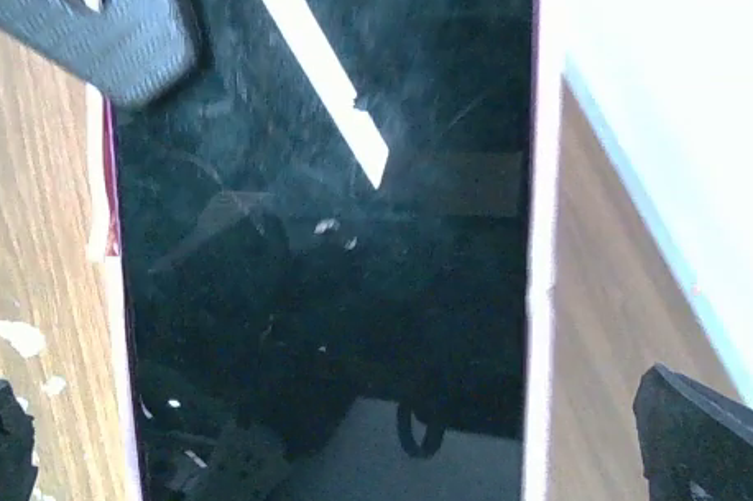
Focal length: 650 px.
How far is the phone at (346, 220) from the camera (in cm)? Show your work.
Real span ≈ 7.4 cm
Edge pixels: (112, 220), (553, 220)
Span in pixels = 553 - 112 = 441 px
Distance = focal length × real span / span in pixels = 650 × 7.4 / 441 = 10.9 cm
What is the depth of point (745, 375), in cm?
46.2
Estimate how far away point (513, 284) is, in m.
0.102
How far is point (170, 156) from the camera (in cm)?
10.8
